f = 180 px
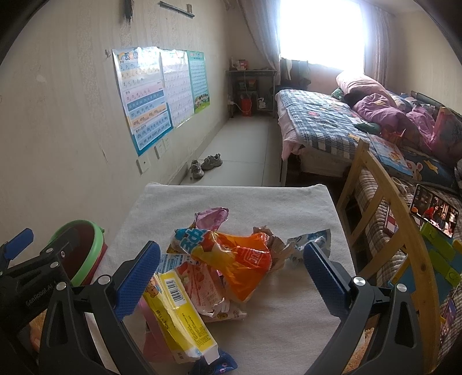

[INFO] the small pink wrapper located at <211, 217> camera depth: 32.2 centimetres
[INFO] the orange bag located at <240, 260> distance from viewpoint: 22.5 centimetres
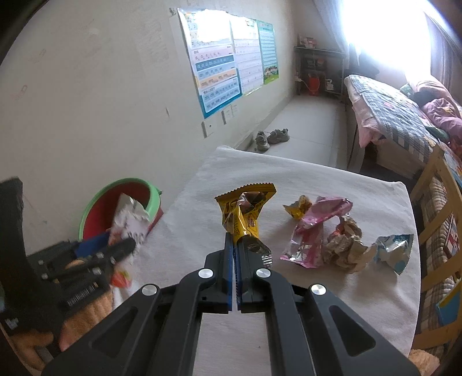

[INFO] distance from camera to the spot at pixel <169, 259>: 27.9 centimetres
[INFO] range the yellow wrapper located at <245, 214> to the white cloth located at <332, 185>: 28.6 centimetres
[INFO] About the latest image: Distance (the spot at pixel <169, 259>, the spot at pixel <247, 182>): 22.2 centimetres
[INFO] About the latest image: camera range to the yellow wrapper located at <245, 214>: 13.8 centimetres
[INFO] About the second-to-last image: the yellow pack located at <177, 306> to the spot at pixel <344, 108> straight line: 171.8 centimetres
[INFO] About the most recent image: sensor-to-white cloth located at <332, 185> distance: 33.6 centimetres
